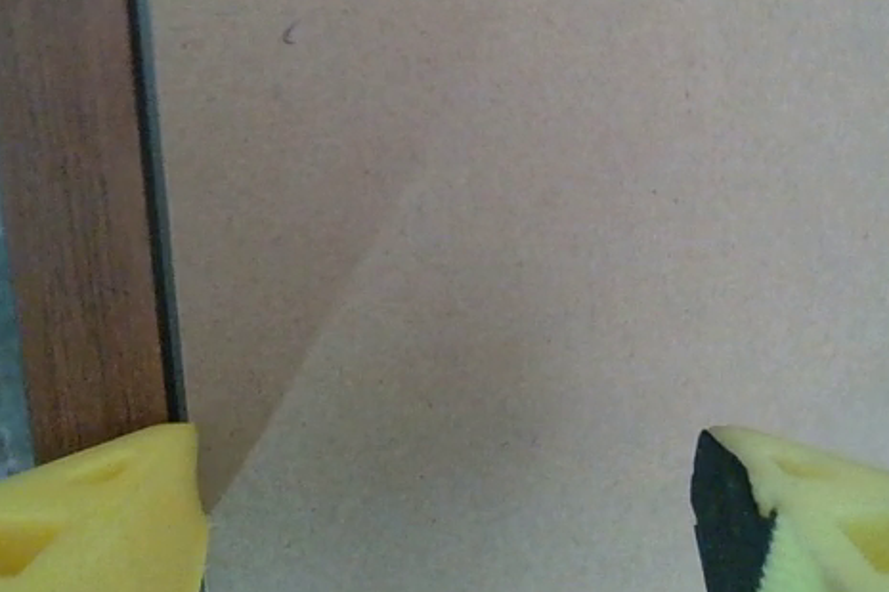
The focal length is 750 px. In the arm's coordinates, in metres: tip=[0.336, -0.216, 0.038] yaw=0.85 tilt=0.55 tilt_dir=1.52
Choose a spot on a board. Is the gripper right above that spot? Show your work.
Board: at (620, 115)
Spot straight below the gripper: (400, 400)
Offset right in the picture ~ 0.039 m
Offset up in the picture ~ 0.042 m
Picture right, in the arm's axes = (cos(yaw), sin(yaw)) = (cos(0.85), sin(0.85)) = (0.660, 0.751)
Picture up, in the arm's axes = (-sin(yaw), cos(yaw)) = (-0.751, 0.660)
Move = offset right * picture right + offset up * picture up = 0.039 * (0.660, 0.751) + 0.042 * (-0.751, 0.660) = (-0.006, 0.057) m
New position = tip + move = (0.336, -0.216) + (-0.006, 0.057) = (0.330, -0.159) m
Length of the move = sqrt((-0.006)**2 + 0.057**2) = 0.057 m
Lined up (within 0.02 m)? 0.057 >= 0.02, so no
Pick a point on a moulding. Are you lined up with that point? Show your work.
Moulding: at (46, 115)
Spot straight below the gripper: (400, 400)
Offset right in the picture ~ -0.045 m
Offset up in the picture ~ 0.045 m
Picture right, in the arm's axes = (cos(yaw), sin(yaw)) = (cos(0.85), sin(0.85)) = (0.660, 0.751)
Picture up, in the arm's axes = (-sin(yaw), cos(yaw)) = (-0.751, 0.660)
Move = offset right * picture right + offset up * picture up = -0.045 * (0.660, 0.751) + 0.045 * (-0.751, 0.660) = (-0.063, -0.004) m
New position = tip + move = (0.336, -0.216) + (-0.063, -0.004) = (0.273, -0.220) m
Length of the move = sqrt((-0.063)**2 + (-0.004)**2) = 0.063 m
Lined up (within 0.02 m)? 0.063 >= 0.02, so no
